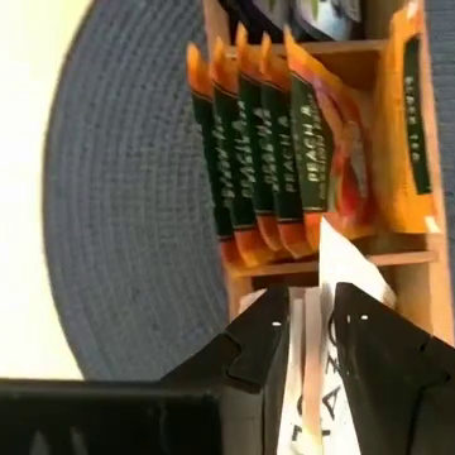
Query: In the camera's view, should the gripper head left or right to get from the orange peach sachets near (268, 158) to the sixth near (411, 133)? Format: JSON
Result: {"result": "right"}
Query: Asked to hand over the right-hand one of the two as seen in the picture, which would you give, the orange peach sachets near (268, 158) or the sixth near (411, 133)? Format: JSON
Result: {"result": "the sixth"}
